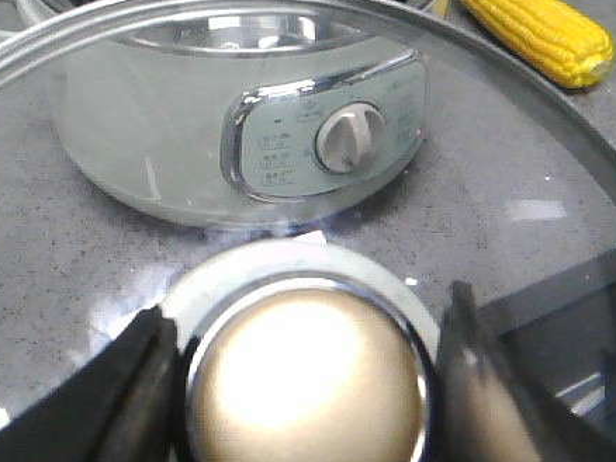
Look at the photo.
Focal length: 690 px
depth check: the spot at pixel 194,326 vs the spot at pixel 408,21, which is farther spot at pixel 408,21
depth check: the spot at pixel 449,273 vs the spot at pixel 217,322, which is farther spot at pixel 449,273
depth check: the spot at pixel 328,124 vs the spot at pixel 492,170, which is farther spot at pixel 492,170
